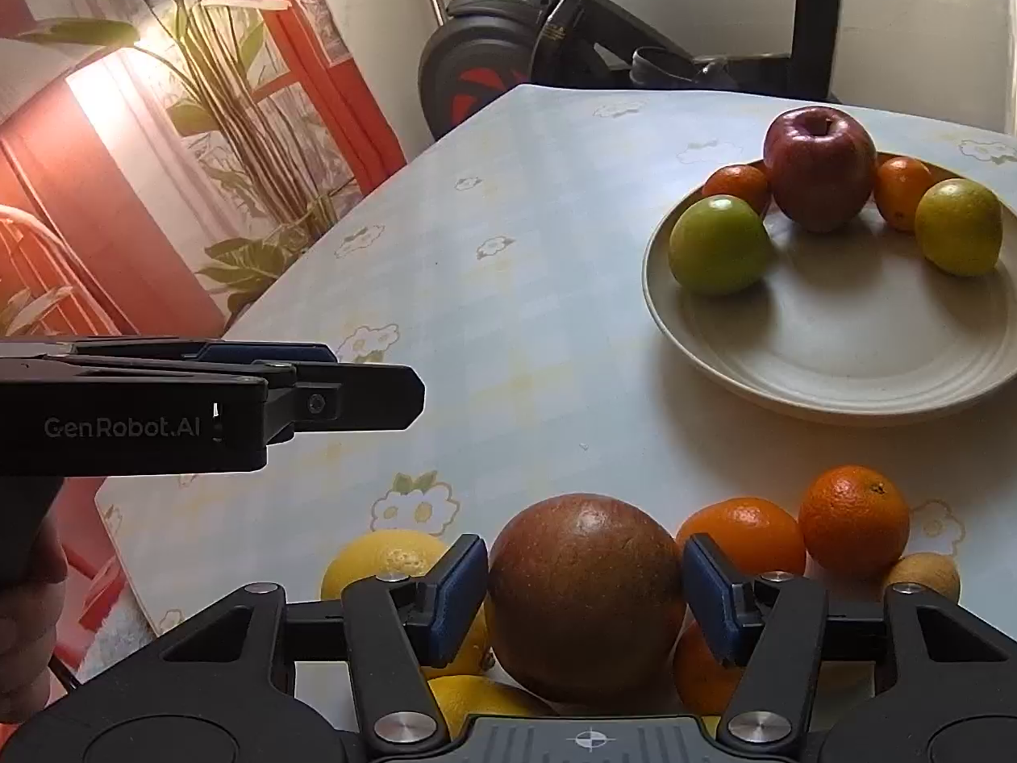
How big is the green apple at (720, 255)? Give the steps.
True size: about 4.5 cm
Endpoints: (696, 202), (737, 291)
Size in pixels = sqrt((737 - 696)^2 + (291 - 202)^2) = 98 px
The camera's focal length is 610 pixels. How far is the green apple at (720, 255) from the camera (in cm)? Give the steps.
Depth = focal length * true size / size in pixels = 610 * 4.5 / 98 = 28.0 cm
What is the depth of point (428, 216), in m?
0.44
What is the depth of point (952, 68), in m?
0.77
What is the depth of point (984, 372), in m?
0.21
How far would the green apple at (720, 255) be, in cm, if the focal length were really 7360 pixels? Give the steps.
Depth = focal length * true size / size in pixels = 7360 * 4.5 / 98 = 338.0 cm
